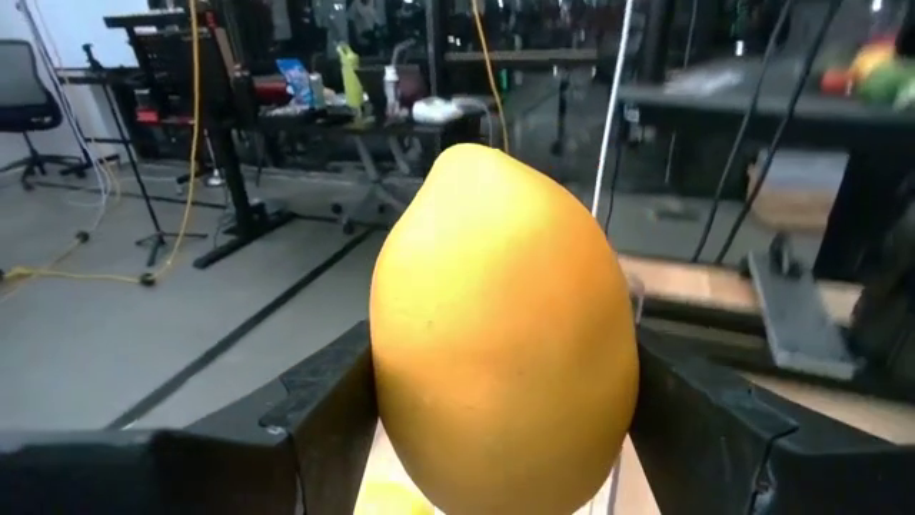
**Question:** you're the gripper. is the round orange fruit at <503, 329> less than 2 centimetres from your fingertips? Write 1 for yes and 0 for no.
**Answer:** 0

